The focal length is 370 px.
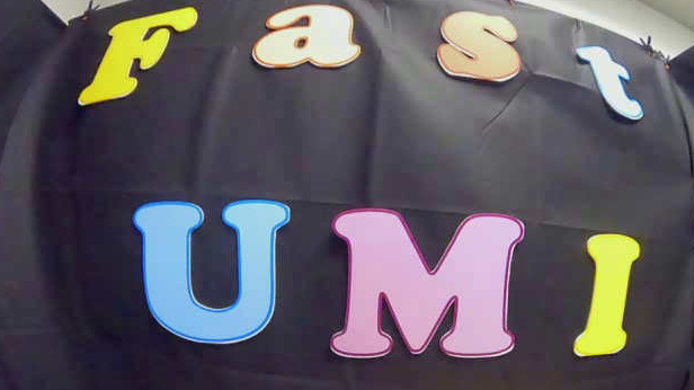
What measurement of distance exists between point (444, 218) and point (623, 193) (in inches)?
17.65

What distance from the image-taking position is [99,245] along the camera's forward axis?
0.636 m

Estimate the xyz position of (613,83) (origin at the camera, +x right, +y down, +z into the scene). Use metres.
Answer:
(0.669, -0.379, 0.718)

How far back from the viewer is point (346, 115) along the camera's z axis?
0.691 meters

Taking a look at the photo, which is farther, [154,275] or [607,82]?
[607,82]

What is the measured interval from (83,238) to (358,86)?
68.6 cm

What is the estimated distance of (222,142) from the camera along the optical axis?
676 millimetres

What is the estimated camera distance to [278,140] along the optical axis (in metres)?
0.680

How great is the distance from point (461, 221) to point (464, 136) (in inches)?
7.58

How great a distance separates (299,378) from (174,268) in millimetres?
343

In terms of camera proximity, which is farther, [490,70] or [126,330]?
[490,70]

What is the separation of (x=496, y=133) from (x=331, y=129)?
1.069 feet

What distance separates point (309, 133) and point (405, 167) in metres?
0.196

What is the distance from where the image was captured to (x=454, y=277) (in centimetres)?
61.9

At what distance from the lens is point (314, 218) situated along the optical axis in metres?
0.652

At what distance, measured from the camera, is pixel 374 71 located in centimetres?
71.0

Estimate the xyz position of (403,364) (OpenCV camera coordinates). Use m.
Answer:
(0.104, 0.358, 0.598)

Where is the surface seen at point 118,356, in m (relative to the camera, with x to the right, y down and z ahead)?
(-0.533, 0.372, 0.616)

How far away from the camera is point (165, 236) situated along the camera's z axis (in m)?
0.635

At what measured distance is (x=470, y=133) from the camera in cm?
68.1

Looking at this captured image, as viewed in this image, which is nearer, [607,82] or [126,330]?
[126,330]
